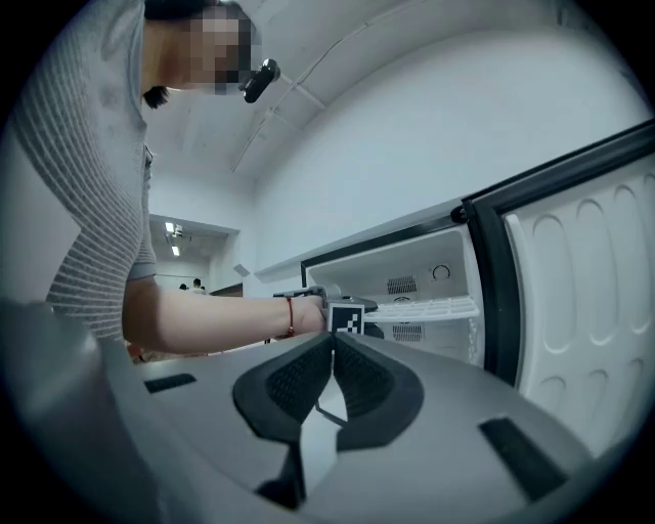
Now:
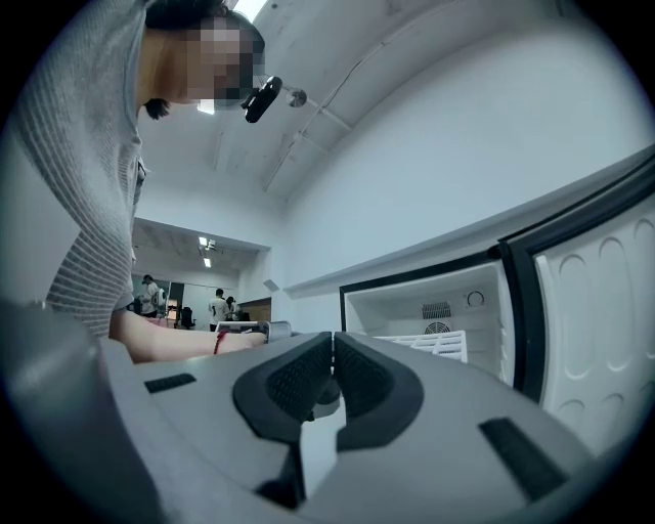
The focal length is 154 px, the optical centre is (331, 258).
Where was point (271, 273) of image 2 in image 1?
[241, 257]
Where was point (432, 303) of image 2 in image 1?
[397, 278]
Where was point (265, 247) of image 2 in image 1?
[234, 230]
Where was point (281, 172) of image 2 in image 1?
[251, 151]
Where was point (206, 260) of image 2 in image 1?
[174, 248]
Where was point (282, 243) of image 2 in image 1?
[252, 225]
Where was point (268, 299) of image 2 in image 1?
[239, 285]
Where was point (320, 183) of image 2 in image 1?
[292, 162]
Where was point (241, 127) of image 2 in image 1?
[209, 104]
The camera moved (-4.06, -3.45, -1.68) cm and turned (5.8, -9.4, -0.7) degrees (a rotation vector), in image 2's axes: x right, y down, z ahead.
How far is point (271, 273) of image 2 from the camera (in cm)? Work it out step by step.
In image 1: (241, 257)
Lens distortion: too large to triangulate
Estimated depth ≈ 222.6 cm
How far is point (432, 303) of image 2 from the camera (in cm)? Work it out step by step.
In image 1: (397, 278)
Lens distortion: too large to triangulate
Estimated depth ≈ 43.6 cm
